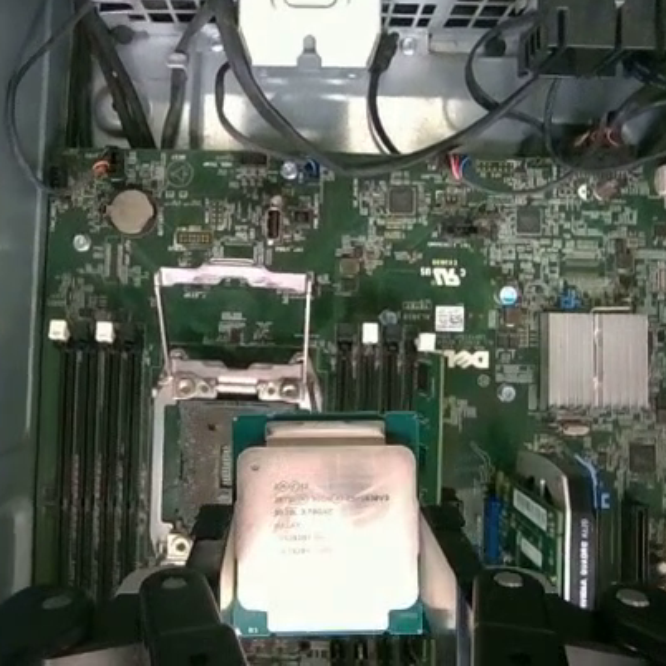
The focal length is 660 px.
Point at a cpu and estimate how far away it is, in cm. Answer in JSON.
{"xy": [327, 534], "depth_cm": 15.2}
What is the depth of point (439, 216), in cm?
30.0
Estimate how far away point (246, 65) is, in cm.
23.6
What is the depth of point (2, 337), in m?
0.27
